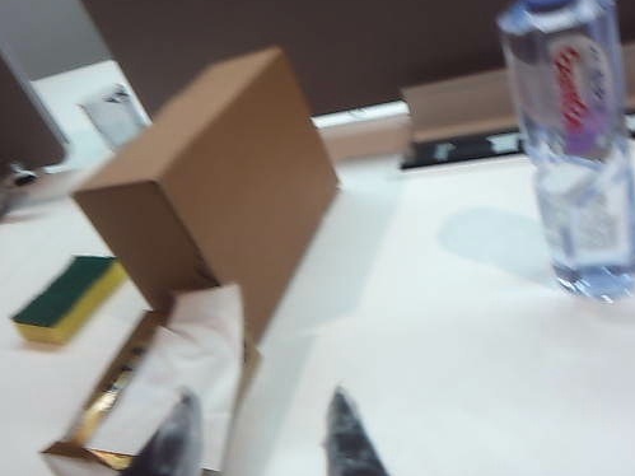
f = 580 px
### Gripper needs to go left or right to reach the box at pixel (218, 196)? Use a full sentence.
Relative to my fingers, the box at pixel (218, 196) is on my left.

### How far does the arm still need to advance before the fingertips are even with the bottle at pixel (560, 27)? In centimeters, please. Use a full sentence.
Along the gripper's pointing direction, the bottle at pixel (560, 27) lies ahead of the fingertips by 25.1 centimeters.

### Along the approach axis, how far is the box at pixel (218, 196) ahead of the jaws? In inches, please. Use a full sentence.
To be level with the box at pixel (218, 196), the gripper must still advance 12.7 inches.

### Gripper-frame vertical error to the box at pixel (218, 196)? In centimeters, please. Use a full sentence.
The TCP, moving up or down in the tool frame to center on the box at pixel (218, 196), needs to go 17.8 centimeters down.

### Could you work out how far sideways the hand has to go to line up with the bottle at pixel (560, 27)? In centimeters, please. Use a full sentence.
The lateral offset of the bottle at pixel (560, 27) from the gripper fingertips is 13.3 centimeters right.

